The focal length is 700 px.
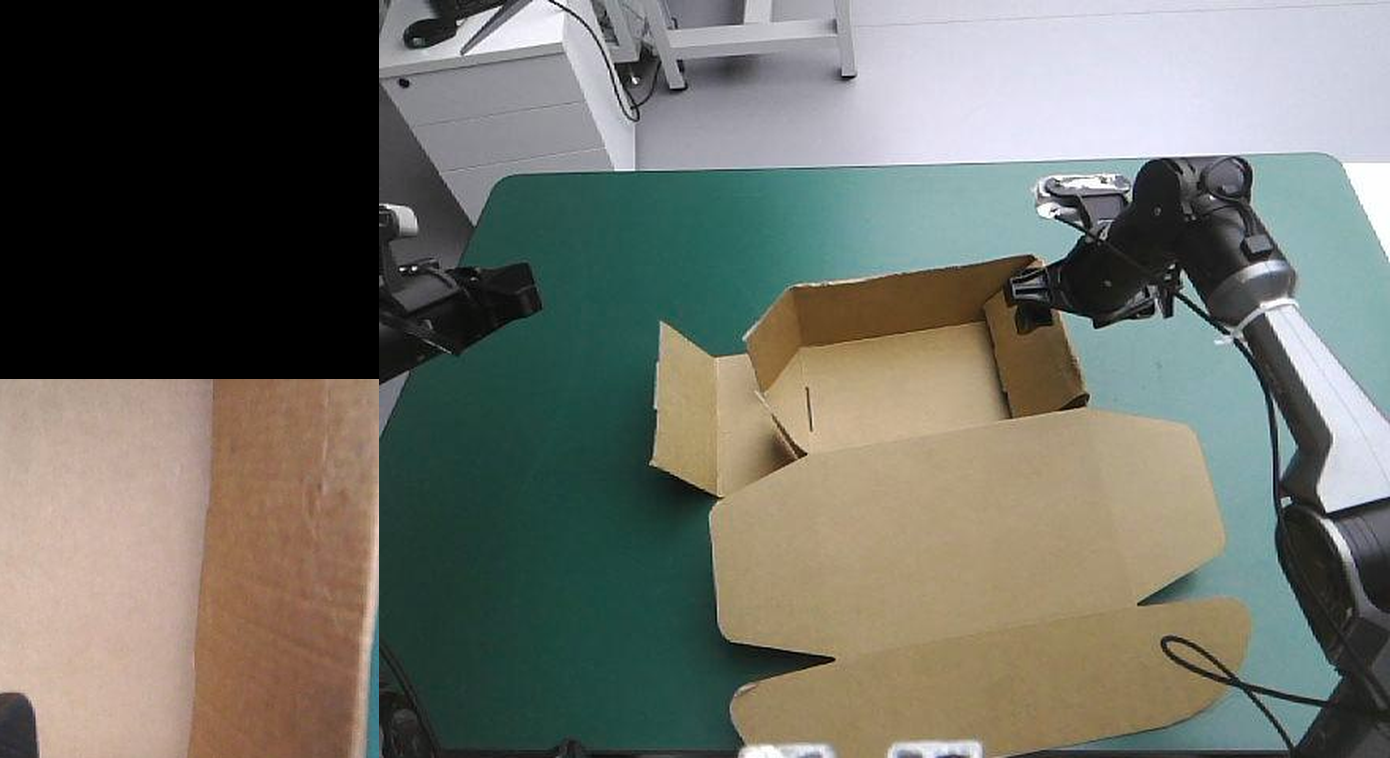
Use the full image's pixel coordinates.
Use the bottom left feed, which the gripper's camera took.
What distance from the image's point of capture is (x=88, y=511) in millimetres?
280

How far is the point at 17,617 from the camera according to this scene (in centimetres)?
29.1

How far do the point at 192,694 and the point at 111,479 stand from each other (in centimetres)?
9.0

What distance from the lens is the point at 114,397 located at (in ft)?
0.90

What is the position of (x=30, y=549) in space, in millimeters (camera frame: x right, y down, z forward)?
(-63, -7, 287)

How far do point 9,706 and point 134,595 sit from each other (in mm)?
165

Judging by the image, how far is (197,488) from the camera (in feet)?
0.87

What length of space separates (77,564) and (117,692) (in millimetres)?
53

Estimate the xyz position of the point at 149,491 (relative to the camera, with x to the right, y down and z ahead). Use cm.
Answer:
(-1.5, -3.0, 27.2)

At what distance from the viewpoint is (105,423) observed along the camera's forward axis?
0.903 ft

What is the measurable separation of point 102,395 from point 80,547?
0.196ft

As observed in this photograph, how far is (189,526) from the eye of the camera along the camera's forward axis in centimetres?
26.9

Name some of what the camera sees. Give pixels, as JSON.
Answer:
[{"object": "wall", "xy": [301, 610]}]

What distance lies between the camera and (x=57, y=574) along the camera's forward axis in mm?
285

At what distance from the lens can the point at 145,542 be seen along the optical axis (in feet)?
0.90
